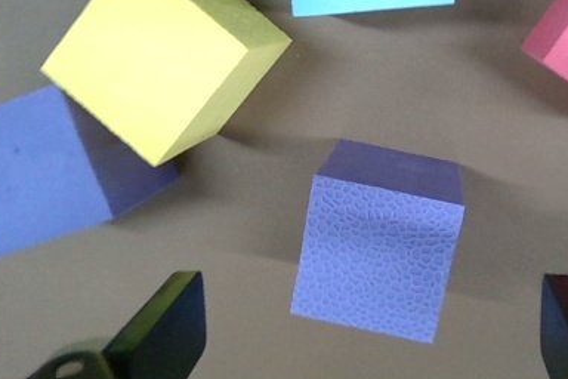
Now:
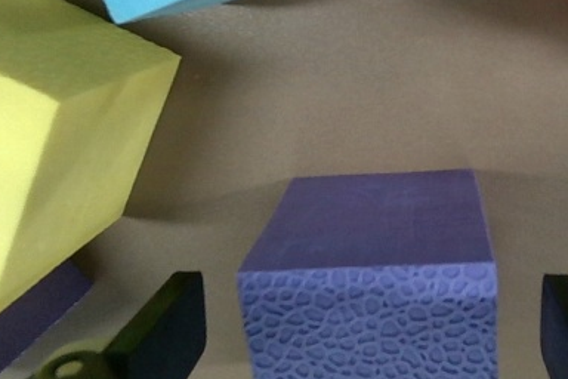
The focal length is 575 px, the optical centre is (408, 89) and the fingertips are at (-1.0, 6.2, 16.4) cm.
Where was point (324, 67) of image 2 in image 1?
[381, 72]
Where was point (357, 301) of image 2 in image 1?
[379, 209]
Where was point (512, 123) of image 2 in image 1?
[491, 140]
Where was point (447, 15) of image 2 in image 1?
[469, 61]
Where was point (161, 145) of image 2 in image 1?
[258, 94]
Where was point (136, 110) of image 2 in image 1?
[261, 66]
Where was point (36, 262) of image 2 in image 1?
[185, 141]
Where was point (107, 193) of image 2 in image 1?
[222, 114]
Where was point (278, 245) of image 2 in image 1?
[337, 168]
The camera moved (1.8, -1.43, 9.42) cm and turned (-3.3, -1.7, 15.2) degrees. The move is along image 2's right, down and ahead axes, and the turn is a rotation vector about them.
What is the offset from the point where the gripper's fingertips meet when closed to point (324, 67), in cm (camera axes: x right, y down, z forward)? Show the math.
Same point in image 1: (381, 72)
Lens distortion: small
Corrected for the turn = (381, 72) rotated by (3.3, 1.7, -15.2) degrees = (390, 45)
Shift in x = 390 − 324 = 66 px
Pixels from centre = 390 − 408 = -18 px
Depth = (focal length × move right − pixels from centre × move ahead) / shift = (575 × 1.8 − (-18) × 9.42) / 66 = (1035 − (-169.56)) / 66 = 1204.56 / 66 = 18.3 cm
Right of the camera = (x − centre x) × depth / focal length = (324 − 408) × 18.3 / 575 = -2.7 cm
Down from the camera = (y − centre y) × depth / focal length = (67 − 89) × 18.3 / 575 = -0.7 cm
From the fingertips = (right, down, depth) − fingertips = (-2.7, -0.7, 18.3) − (-1.0, 6.2, 16.4) = (-1.7, -6.9, 1.9) cm
If I closed now, would that point be between the fingertips? no
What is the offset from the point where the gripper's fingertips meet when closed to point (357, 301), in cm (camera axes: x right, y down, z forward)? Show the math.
Same point in image 1: (379, 209)
Lens distortion: small
Corrected for the turn = (379, 209) rotated by (3.3, 1.7, -15.2) degrees = (424, 176)
Shift in y = 176 − 301 = -125 px
Pixels from centre = 176 − 89 = 87 px
Depth = (focal length × move down − pixels from centre × move ahead) / shift = (575 × (-1.43) − 87 × 9.42) / (-125) = (-822.25 − 819.54) / (-125) = -1641.79 / (-125) = 13.1 cm
Right of the camera = (x − centre x) × depth / focal length = (357 − 408) × 13.1 / 575 = -1.2 cm
Down from the camera = (y − centre y) × depth / focal length = (301 − 89) × 13.1 / 575 = 4.8 cm
From the fingertips = (right, down, depth) − fingertips = (-1.2, 4.8, 13.1) − (-1.0, 6.2, 16.4) = (-0.2, -1.4, -3.3) cm
If I closed now, would that point be between the fingertips? maybe
